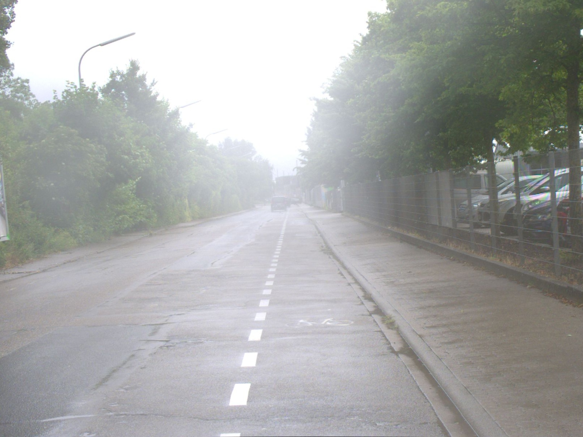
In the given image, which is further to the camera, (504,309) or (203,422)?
(504,309)

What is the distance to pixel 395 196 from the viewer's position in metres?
44.5

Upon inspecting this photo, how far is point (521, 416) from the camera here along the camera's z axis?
25.9 feet

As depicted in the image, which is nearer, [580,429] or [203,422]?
[580,429]

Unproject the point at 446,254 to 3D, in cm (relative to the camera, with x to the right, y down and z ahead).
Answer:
(318, 73, 2545)

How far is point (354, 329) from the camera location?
525 inches

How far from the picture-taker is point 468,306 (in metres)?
14.6

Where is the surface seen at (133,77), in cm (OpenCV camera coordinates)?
(-895, -795, 7102)

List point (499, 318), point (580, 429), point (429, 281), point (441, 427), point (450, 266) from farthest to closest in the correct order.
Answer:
point (450, 266)
point (429, 281)
point (499, 318)
point (441, 427)
point (580, 429)

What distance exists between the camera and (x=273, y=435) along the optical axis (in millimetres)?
7717

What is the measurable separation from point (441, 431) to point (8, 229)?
29199mm

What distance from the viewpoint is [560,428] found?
7.46 m

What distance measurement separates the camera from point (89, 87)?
5577 cm

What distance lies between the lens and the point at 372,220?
175 feet

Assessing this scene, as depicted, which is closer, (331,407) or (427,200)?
(331,407)

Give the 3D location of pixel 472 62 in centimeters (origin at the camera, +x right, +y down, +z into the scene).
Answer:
(246, -212, 1697)

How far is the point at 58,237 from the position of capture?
4213cm

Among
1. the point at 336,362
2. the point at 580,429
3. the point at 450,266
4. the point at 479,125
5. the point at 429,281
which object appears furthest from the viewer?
the point at 479,125

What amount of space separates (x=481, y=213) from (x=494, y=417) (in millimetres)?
15534

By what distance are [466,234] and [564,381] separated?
16.9 m

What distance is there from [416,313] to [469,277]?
4736 millimetres

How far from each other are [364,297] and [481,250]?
636 centimetres

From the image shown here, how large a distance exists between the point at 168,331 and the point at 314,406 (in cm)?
538
